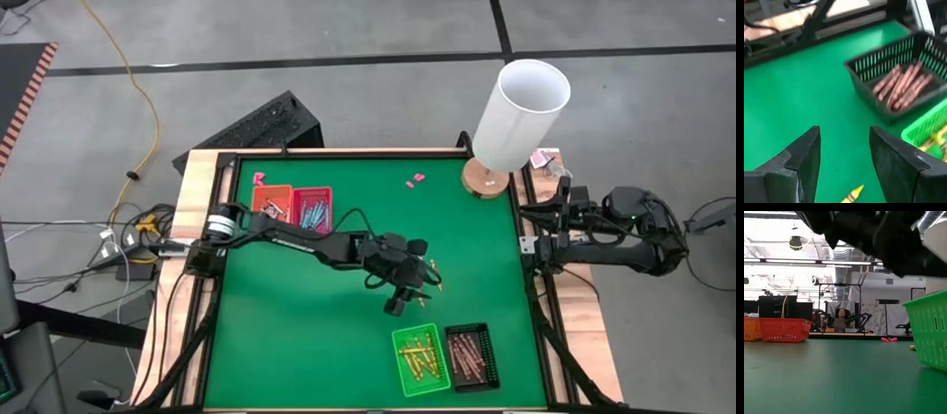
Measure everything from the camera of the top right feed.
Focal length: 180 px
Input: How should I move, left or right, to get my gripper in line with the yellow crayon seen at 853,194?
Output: I'd say right.
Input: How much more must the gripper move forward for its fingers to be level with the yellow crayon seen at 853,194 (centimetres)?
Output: About 6.5 cm, forward only.
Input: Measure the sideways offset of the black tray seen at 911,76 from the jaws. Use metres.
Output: 0.125 m to the right, more or less.
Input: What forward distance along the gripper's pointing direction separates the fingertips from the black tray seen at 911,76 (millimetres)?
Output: Estimated 198 mm.
